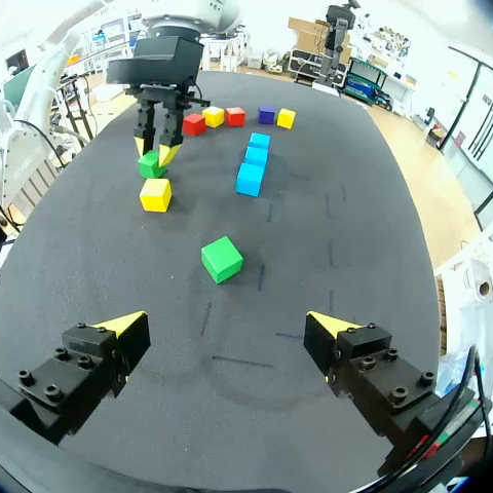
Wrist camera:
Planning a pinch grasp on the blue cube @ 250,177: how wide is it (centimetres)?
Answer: About 3.1 centimeters
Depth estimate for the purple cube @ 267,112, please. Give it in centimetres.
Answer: About 37.6 centimeters
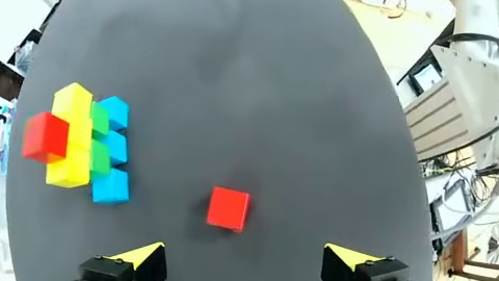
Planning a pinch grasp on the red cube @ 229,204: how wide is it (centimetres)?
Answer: About 3.0 centimeters
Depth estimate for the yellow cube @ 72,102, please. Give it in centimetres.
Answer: About 14.4 centimeters
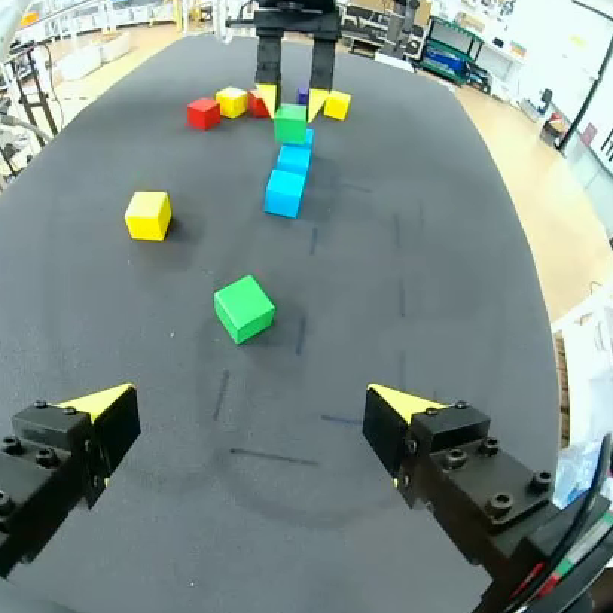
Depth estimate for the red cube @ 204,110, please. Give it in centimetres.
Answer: About 33.4 centimeters
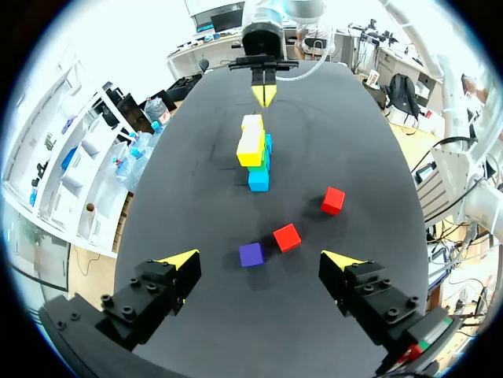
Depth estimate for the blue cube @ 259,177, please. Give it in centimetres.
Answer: About 27.2 centimeters
